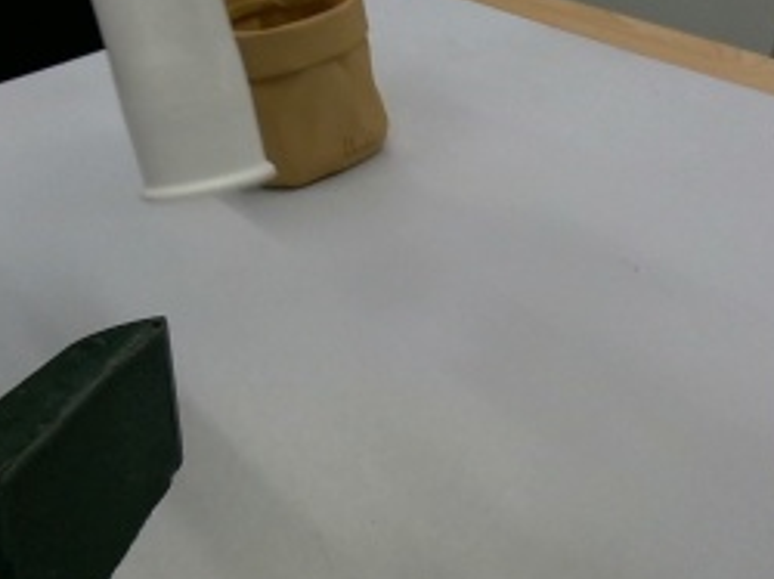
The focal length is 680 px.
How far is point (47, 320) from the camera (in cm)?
25.8
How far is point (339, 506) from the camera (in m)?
0.20
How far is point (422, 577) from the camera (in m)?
0.18
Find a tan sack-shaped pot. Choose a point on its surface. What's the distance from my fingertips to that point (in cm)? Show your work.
Where the fingertips would meet: pixel (476, 336), depth ≈ 11.2 cm
Tan sack-shaped pot: pixel (301, 41), depth ≈ 27.3 cm
Forward = object depth − fingertip depth = 27.3 − 11.2 = 16.1 cm
Right of the fingertips ≈ -5.8 cm
Down from the fingertips ≈ -11.0 cm
Distance = √(forward² + right² + down²) = √(16.1² + (-5.8)² + (-11.0)²) = 20.3 cm
